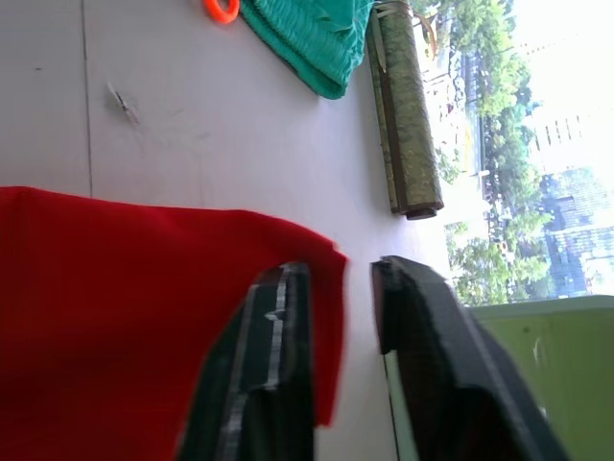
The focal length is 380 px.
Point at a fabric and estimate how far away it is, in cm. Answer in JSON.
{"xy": [414, 191], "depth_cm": 38.9}
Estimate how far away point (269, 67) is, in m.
0.239
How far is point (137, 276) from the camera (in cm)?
9.2
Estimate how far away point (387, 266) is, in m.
0.092
